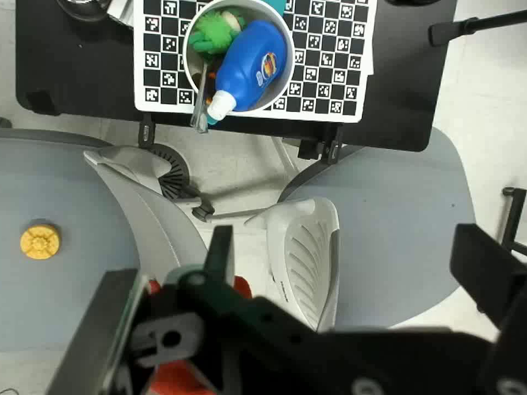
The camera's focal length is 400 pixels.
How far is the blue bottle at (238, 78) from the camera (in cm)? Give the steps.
Actual span ~ 12.4 cm
Endpoints: (208, 114), (279, 30)
Span in the image = sqrt((279 - 208)**2 + (114 - 30)**2) = 110 px
Distance from the camera = focal length * actual span / span in the image = 400 * 12.4 / 110 = 45.1 cm
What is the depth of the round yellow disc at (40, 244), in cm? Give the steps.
Actual span ~ 7.2 cm
Endpoints: (40, 225), (40, 259)
Span in the image = 259 - 225 = 34 px
Distance from the camera = focal length * actual span / span in the image = 400 * 7.2 / 34 = 84.7 cm
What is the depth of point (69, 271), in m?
0.871
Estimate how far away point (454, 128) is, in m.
1.499
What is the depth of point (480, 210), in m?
1.614
